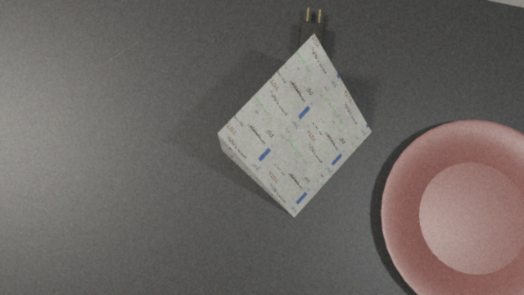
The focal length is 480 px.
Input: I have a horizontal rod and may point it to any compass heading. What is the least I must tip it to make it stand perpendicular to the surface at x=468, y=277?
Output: around 69°
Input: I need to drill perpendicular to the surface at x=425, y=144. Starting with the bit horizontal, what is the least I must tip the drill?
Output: around 75°
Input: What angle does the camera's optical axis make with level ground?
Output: around 81°
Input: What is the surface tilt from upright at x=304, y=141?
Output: around 46°
